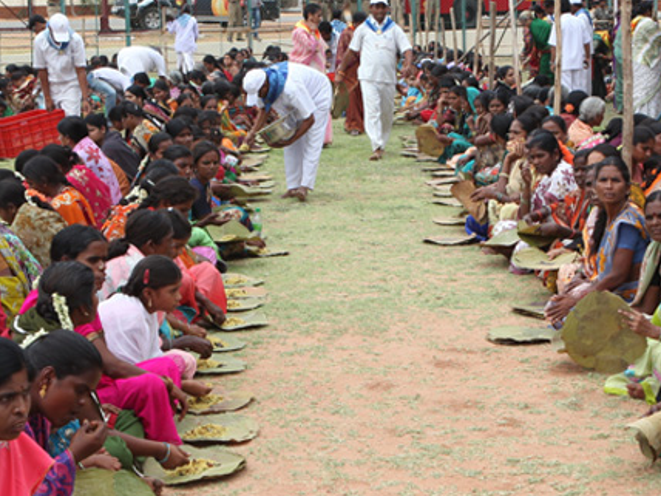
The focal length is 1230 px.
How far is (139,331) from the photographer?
17.0 ft

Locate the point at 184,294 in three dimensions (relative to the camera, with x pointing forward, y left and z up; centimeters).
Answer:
(658, 78, -25)

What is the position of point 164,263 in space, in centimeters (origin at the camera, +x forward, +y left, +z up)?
(507, 68, -6)

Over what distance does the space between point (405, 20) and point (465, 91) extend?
13551 millimetres

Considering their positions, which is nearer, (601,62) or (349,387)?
(349,387)

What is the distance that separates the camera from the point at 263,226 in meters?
10.1

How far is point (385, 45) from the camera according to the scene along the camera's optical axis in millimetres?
13171

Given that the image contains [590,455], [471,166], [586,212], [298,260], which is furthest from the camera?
[471,166]

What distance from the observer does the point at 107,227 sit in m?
6.97

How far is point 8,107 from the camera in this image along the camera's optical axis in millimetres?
14370

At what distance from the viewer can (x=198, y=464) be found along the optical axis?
15.7 feet

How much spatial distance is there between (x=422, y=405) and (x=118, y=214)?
251 centimetres

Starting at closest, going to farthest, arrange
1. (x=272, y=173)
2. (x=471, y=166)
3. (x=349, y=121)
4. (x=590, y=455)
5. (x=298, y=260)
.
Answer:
(x=590, y=455) < (x=298, y=260) < (x=471, y=166) < (x=272, y=173) < (x=349, y=121)

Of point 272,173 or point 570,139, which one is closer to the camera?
point 570,139

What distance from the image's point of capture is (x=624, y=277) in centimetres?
611

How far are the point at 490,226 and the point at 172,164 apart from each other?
2.43 meters

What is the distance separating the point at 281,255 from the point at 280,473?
13.9 feet

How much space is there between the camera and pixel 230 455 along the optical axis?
4937mm

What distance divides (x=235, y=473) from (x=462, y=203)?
5.46 m

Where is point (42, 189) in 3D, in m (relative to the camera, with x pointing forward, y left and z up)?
(6.98, 1.62, 0.33)

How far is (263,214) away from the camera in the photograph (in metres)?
10.6

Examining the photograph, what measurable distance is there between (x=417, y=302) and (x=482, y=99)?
5080 millimetres

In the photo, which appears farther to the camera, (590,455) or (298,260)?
(298,260)
